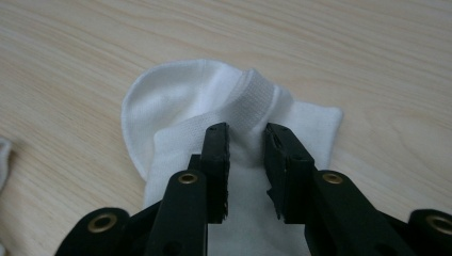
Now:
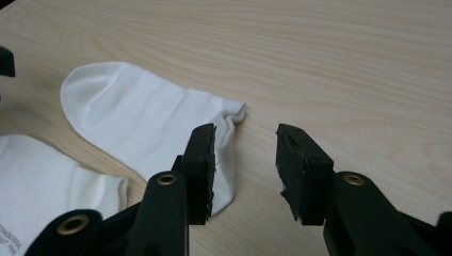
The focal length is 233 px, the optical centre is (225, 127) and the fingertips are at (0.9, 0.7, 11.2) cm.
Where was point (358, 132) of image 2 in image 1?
[300, 92]
